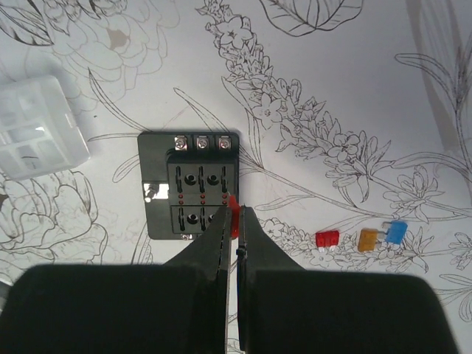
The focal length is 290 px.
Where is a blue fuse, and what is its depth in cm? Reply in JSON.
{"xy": [395, 232], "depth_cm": 23.3}
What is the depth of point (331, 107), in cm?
19.8
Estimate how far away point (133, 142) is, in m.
0.205
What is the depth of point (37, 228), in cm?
22.9
